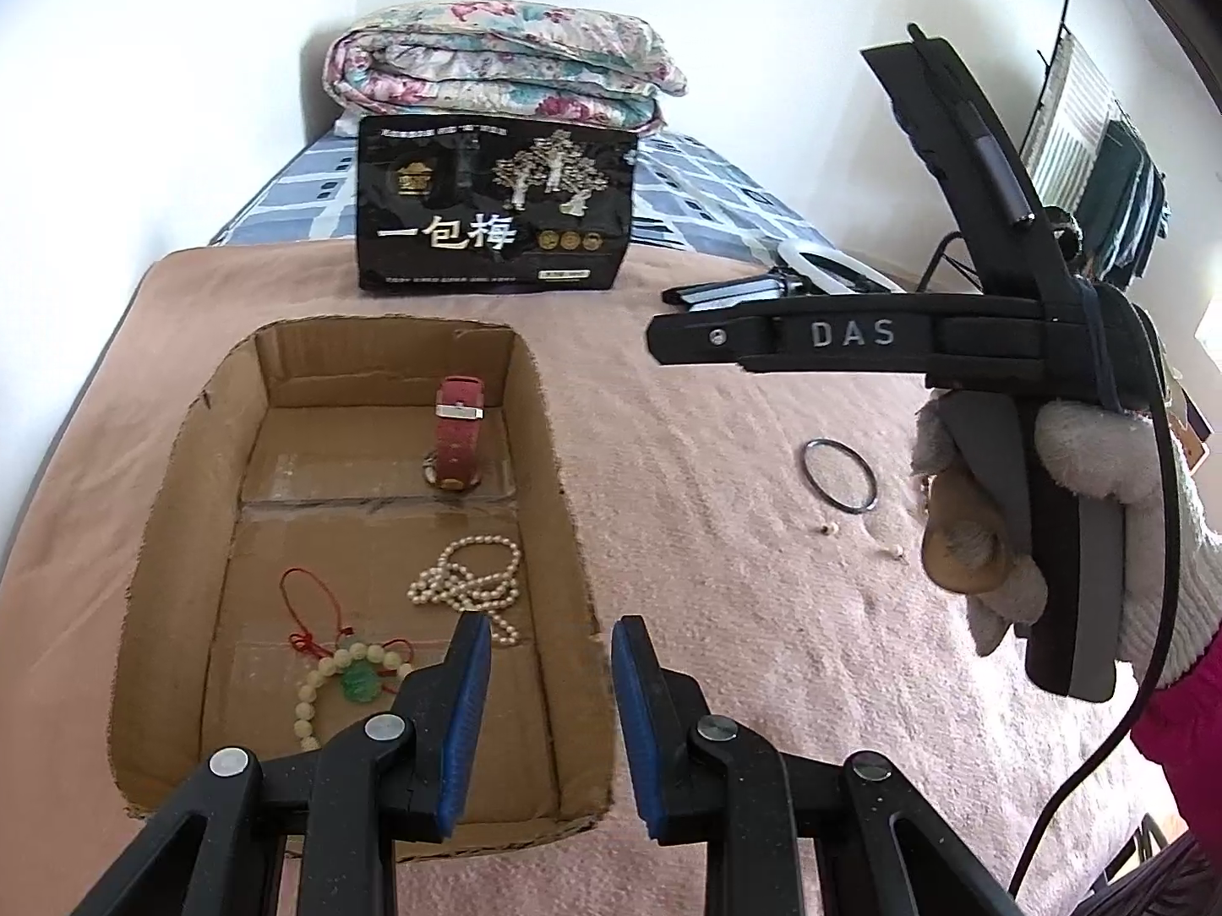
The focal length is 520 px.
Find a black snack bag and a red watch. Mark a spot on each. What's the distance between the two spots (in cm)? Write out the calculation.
Black snack bag: pixel (494, 204), depth ≈ 37.7 cm
Red watch: pixel (460, 432), depth ≈ 23.5 cm
Gap in the image plane ≈ 20.8 cm
Depth gap = 37.7 − 23.5 = 14.2 cm
Total distance = √(gap in the image plane² + depth gap²) = √(20.8² + 14.2²) = 25.2 cm
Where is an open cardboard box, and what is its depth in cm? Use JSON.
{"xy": [150, 547], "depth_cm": 16.6}
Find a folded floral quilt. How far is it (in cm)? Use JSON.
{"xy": [503, 57], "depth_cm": 75.7}
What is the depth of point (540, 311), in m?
0.42
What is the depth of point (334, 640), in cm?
21.5
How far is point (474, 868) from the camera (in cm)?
17.0
